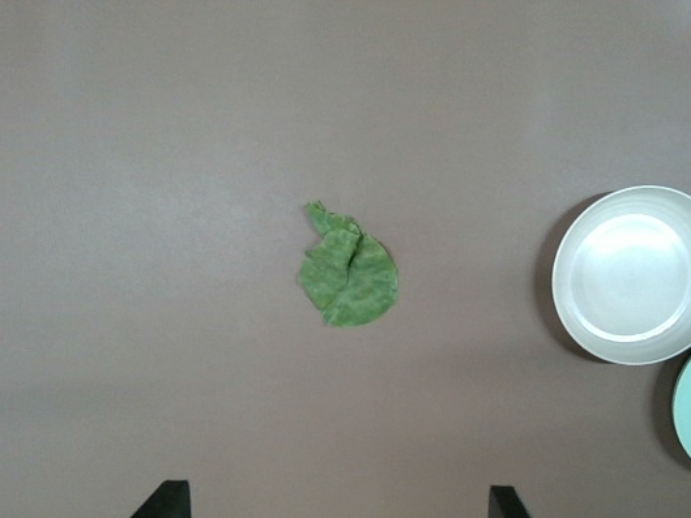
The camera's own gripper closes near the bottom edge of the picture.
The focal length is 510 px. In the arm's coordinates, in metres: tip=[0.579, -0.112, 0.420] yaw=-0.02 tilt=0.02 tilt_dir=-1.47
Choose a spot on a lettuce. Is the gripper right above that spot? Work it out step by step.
Lettuce: pixel (349, 273)
Spot straight below the gripper: (363, 331)
Gap right in the image ≈ -0.013 m
Gap up in the image ≈ 0.068 m
Image right, in the arm's axes = (cos(yaw), sin(yaw)) = (cos(-0.02), sin(-0.02)) = (1.000, -0.020)
Image up, in the arm's axes = (-sin(yaw), cos(yaw)) = (0.020, 1.000)
Move = gap right × image right + gap up × image up = -0.013 × (1.000, -0.020) + 0.068 × (0.020, 1.000) = (-0.012, 0.068) m
Goal = tip + move = (0.579, -0.112) + (-0.012, 0.068) = (0.567, -0.044) m
Distance to move = √((-0.012)² + 0.068²) = 0.069 m
Lined up (within 0.02 m)? 0.069 ≥ 0.02, so no
